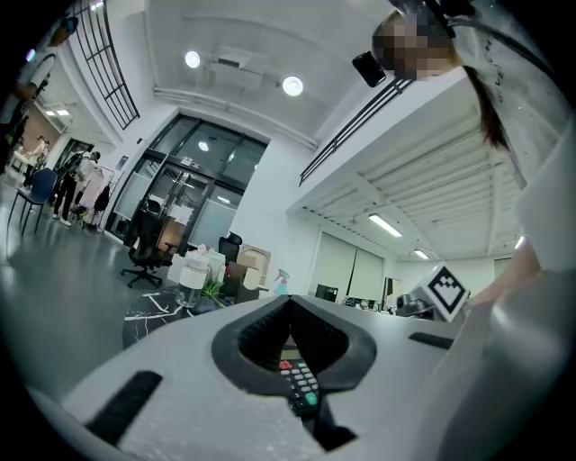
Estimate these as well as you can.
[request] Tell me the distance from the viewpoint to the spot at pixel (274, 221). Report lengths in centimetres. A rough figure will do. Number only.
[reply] 340
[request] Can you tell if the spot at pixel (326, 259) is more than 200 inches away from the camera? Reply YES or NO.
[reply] NO
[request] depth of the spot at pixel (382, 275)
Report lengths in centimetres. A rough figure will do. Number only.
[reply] 476
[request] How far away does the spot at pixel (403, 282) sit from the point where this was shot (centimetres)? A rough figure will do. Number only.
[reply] 435
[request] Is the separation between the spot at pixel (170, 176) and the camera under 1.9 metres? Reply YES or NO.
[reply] NO
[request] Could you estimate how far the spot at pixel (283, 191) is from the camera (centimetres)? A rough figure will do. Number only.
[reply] 359
